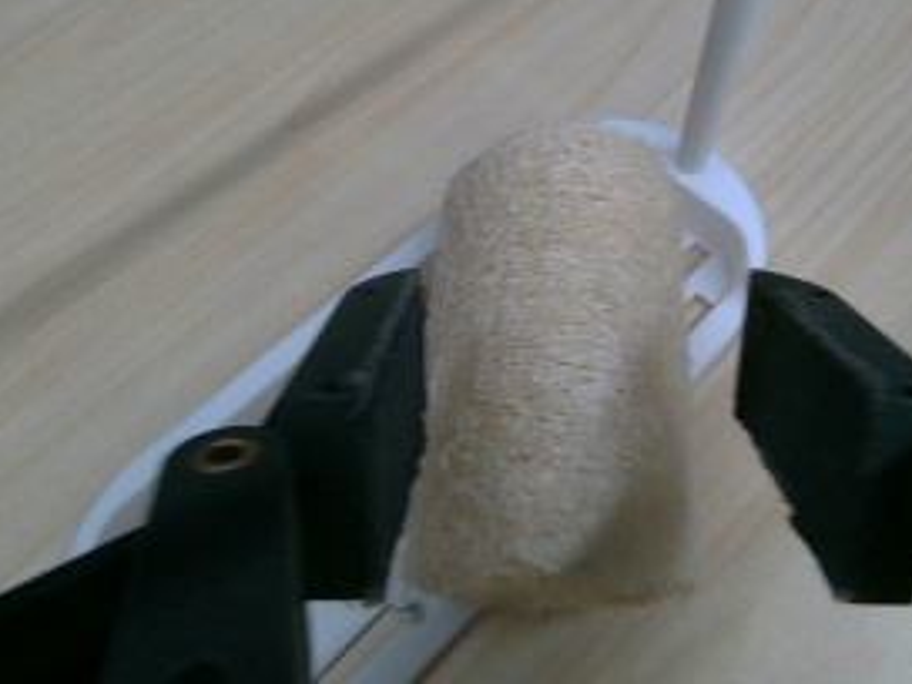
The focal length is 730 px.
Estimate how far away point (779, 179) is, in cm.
19.1
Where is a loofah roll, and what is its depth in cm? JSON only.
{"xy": [548, 518], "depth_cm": 10.6}
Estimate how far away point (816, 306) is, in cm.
9.0
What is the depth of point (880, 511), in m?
0.074
